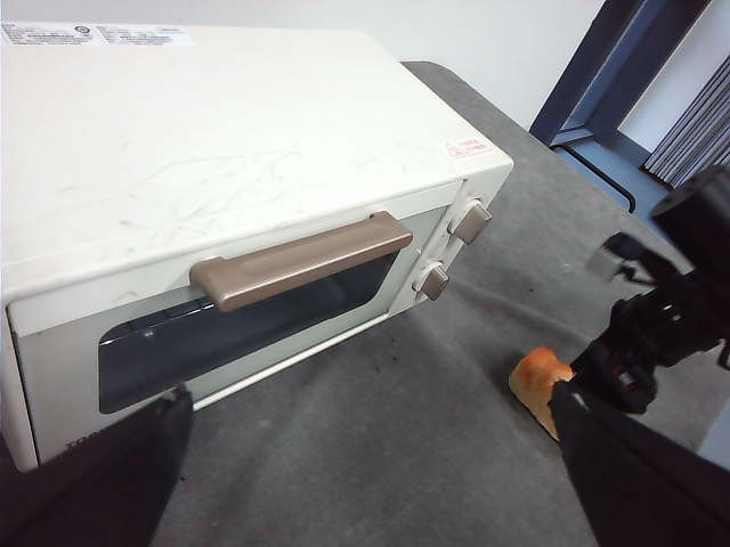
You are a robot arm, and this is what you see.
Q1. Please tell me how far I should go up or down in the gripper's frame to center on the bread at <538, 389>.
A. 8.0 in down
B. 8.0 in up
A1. A.

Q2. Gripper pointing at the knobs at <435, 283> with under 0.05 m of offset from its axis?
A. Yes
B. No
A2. B.

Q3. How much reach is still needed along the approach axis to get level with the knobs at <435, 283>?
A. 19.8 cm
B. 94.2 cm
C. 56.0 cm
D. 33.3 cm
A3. D.

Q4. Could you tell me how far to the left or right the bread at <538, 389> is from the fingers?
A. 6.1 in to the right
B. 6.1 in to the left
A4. A.

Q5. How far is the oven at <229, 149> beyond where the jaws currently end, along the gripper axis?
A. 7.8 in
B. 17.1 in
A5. A.

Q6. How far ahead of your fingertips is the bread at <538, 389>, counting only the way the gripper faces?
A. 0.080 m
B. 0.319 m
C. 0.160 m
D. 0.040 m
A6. B.

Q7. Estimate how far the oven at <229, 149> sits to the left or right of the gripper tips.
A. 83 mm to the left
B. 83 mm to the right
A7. A.

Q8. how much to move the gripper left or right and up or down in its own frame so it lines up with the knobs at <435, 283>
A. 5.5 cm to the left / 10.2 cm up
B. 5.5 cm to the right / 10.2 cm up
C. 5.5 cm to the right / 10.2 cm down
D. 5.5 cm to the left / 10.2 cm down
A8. C.

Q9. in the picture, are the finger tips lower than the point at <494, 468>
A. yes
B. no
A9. B.

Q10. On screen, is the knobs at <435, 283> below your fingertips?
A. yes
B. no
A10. B.

